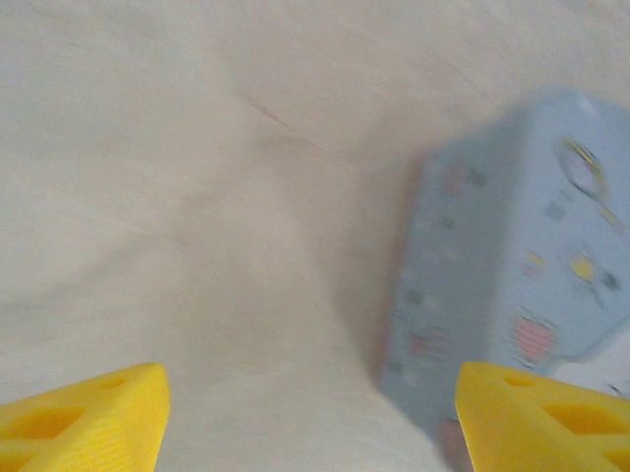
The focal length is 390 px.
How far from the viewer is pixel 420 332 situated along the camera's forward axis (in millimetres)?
144

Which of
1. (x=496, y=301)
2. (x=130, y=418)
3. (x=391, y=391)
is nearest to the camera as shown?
(x=130, y=418)

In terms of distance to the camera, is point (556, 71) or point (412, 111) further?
point (556, 71)

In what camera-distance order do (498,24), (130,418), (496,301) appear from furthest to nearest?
1. (498,24)
2. (496,301)
3. (130,418)

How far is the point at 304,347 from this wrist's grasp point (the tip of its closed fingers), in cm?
8.4

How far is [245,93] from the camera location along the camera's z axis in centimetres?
17.1

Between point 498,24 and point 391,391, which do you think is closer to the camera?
point 391,391

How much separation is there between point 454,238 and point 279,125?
91 mm

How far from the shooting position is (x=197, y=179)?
166 mm

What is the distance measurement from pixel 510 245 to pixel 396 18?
0.441ft

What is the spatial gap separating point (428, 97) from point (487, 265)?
0.358 feet

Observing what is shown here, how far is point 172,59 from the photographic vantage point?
16.4 cm

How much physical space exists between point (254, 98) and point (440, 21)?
10.5cm

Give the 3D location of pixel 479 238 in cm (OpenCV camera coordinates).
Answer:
(5.4, 0.0, 12.3)

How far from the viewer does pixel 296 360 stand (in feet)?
0.574

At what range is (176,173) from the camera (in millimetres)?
164

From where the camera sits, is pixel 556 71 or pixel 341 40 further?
pixel 556 71

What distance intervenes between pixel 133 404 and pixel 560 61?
25.5 centimetres

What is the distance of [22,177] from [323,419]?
0.163m

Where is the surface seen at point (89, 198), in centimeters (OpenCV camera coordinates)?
(-9.0, -1.6, 15.7)

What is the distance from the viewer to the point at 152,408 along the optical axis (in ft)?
0.279

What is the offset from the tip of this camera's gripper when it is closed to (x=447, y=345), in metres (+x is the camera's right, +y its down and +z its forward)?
(0.044, 0.000, 0.033)

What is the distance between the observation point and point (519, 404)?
0.069 meters

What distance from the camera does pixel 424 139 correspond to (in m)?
0.191

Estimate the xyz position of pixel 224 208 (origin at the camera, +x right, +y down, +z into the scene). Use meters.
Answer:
(-0.037, -0.012, 0.169)

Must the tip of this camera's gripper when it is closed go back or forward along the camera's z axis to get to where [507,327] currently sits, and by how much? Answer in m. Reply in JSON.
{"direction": "forward", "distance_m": 0.019}

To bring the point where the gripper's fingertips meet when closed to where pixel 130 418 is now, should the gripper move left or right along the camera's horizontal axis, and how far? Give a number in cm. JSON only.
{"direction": "left", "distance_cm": 3.6}
